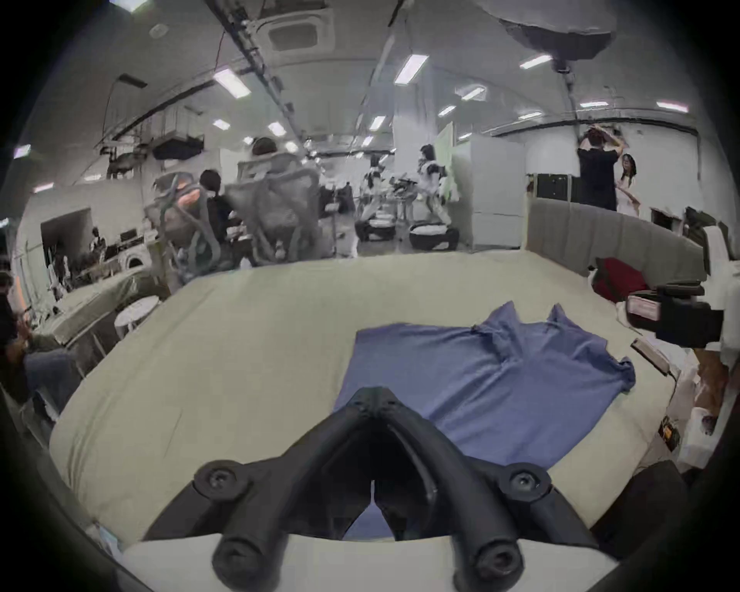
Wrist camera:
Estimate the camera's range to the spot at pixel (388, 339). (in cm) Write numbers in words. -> Forty-four centimetres.
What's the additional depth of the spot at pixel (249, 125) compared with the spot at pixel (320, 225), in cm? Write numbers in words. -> Three hundred ninety-six centimetres.
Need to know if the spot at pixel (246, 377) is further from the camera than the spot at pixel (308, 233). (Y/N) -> N.
